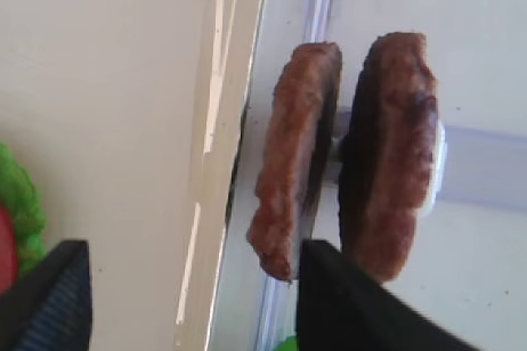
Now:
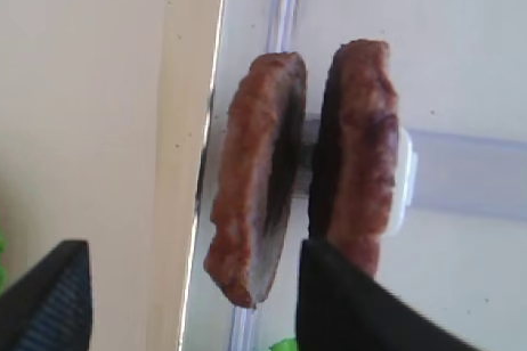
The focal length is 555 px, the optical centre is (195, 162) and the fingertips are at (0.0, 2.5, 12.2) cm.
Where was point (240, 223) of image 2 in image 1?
[283, 196]
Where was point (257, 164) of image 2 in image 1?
[302, 141]
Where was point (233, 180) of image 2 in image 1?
[278, 155]
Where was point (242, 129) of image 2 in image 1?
[288, 108]
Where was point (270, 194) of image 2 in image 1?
[311, 171]
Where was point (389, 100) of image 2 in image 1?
[429, 83]
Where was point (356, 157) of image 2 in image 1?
[397, 135]
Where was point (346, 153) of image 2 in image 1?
[386, 132]
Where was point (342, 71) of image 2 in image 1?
[381, 59]
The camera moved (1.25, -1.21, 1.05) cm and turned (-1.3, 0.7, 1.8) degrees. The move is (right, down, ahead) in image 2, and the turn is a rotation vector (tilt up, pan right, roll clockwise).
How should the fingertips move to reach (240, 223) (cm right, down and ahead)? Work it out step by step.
Same point in image 1: (283, 196)
Lens distortion: small
Corrected for the turn = (283, 196) rotated by (1.3, -0.7, -1.8) degrees = (277, 181)
Parallax in y = 181 - 223 = -42 px
Pixels from centre = 181 - 162 = 19 px
Depth = (focal length * move down - pixels from centre * move ahead) / parallax = (555 * (-1.21) - 19 * 1.05) / (-42) = (-671.55 - 19.95) / (-42) = -691.5 / (-42) = 16.5 cm
Right of the camera = (x - centre x) * depth / focal length = (240 - 195) * 16.5 / 555 = 1.3 cm
Down from the camera = (y - centre y) * depth / focal length = (223 - 162) * 16.5 / 555 = 1.8 cm
Offset = (right, down, depth) - fingertips = (1.3, 1.8, 16.5) - (0.0, 2.5, 12.2) = (1.3, -0.7, 4.3) cm
Between the fingers? no
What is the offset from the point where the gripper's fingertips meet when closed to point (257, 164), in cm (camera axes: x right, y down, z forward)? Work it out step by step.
Same point in image 1: (302, 141)
Lens distortion: small
Corrected for the turn = (302, 141) rotated by (1.3, -0.7, -1.8) degrees = (294, 125)
Parallax in y = 125 - 164 = -39 px
Pixels from centre = 125 - 162 = -37 px
Depth = (focal length * move down - pixels from centre * move ahead) / parallax = (555 * (-1.21) - (-37) * 1.05) / (-39) = (-671.55 - (-38.85)) / (-39) = -632.7 / (-39) = 16.2 cm
Right of the camera = (x - centre x) * depth / focal length = (257 - 195) * 16.2 / 555 = 1.8 cm
Down from the camera = (y - centre y) * depth / focal length = (164 - 162) * 16.2 / 555 = 0.1 cm
Offset = (right, down, depth) - fingertips = (1.8, 0.1, 16.2) - (0.0, 2.5, 12.2) = (1.8, -2.4, 4.0) cm
Between the fingers? no
